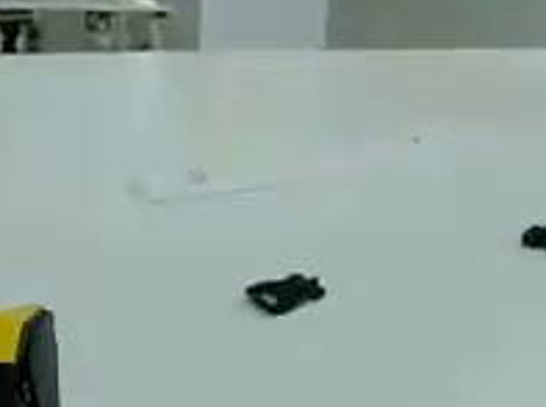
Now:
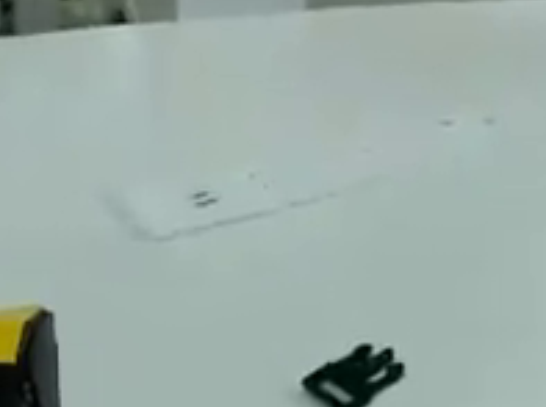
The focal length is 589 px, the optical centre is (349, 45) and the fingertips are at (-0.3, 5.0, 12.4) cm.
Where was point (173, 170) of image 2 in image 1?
[184, 177]
